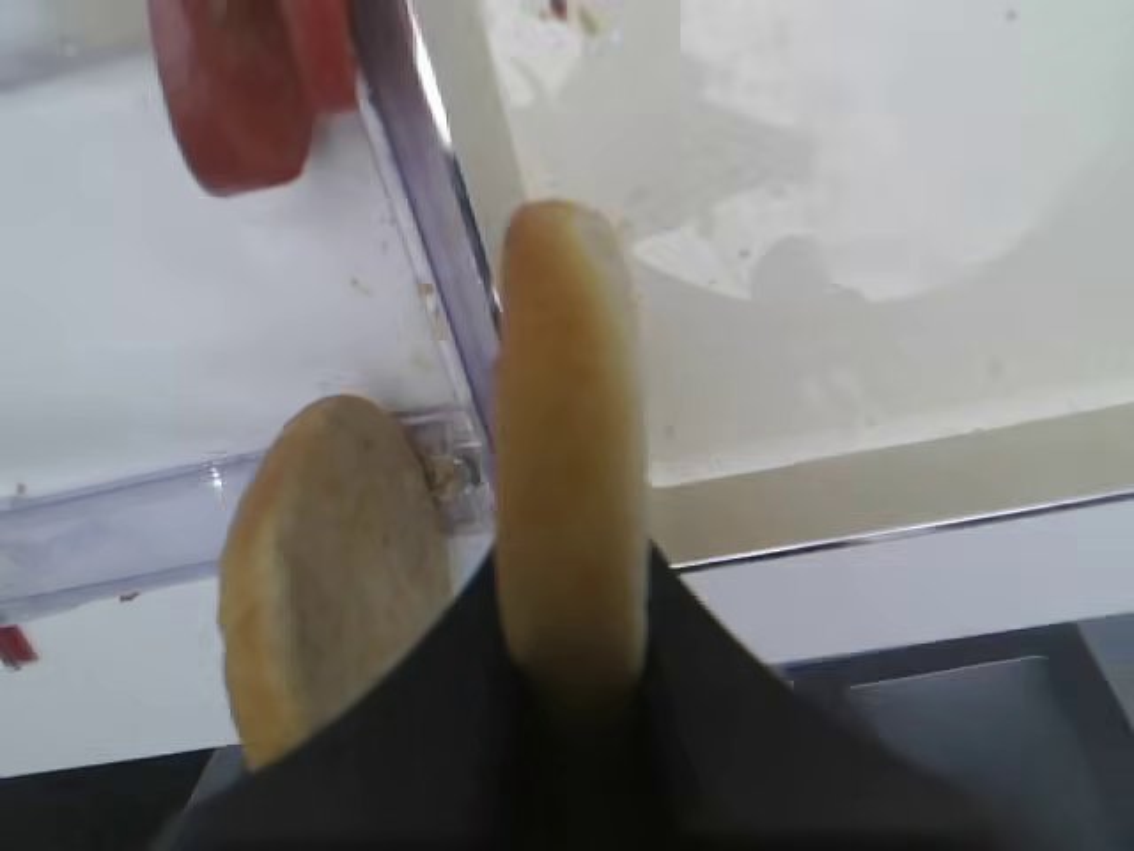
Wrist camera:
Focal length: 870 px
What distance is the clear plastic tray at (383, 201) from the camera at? Roughly 20.6 cm.
